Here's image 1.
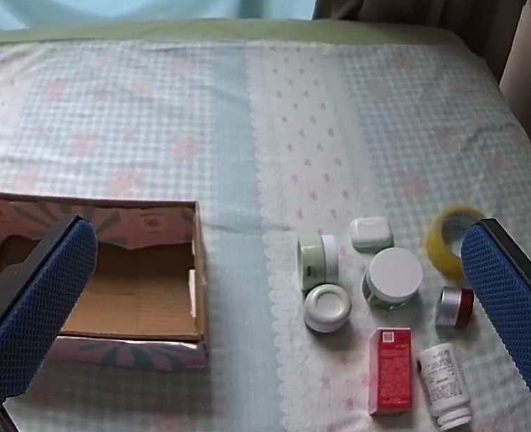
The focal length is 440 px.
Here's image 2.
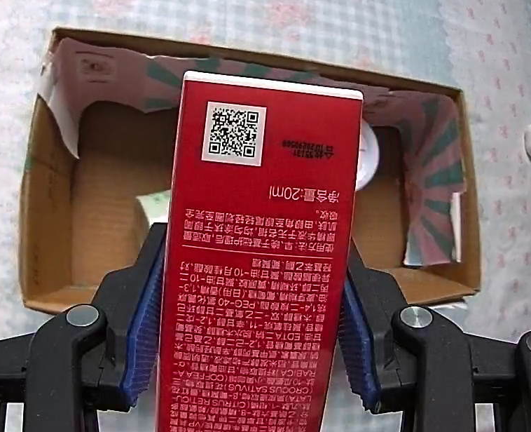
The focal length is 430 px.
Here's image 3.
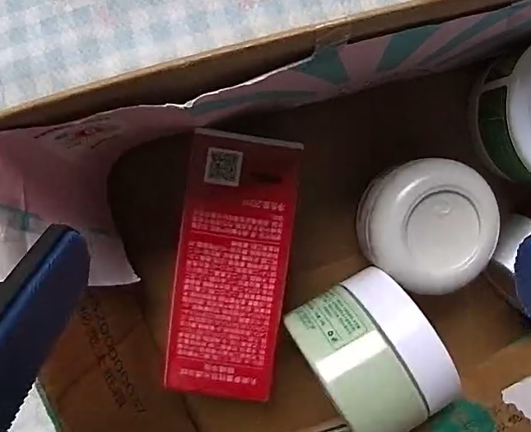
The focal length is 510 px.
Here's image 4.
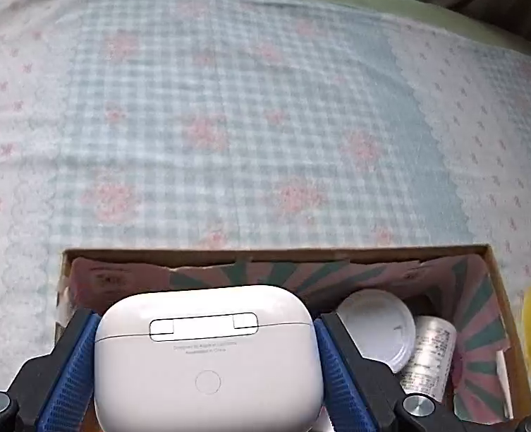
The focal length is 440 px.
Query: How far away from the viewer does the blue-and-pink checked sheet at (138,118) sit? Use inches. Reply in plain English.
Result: The camera sees the blue-and-pink checked sheet at (138,118) at a depth of 16 inches.
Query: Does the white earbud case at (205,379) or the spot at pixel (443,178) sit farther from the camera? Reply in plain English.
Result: Of the white earbud case at (205,379) and the spot at pixel (443,178), the one sitting further away is the spot at pixel (443,178).
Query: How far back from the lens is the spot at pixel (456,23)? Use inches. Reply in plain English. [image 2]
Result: The estimated depth of the spot at pixel (456,23) from the camera is 17 inches.
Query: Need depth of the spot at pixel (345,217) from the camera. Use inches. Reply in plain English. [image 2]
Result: The camera sees the spot at pixel (345,217) at a depth of 4 inches.
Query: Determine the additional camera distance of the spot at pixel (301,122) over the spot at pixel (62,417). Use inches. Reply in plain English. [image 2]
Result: The depth offset of the spot at pixel (301,122) relative to the spot at pixel (62,417) is 1 inch.
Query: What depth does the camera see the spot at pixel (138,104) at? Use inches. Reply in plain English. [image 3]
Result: Relative to the camera, the spot at pixel (138,104) sits at a depth of 5 inches.
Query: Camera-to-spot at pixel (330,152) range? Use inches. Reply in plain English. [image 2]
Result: The spot at pixel (330,152) has a depth from the camera of 4 inches.
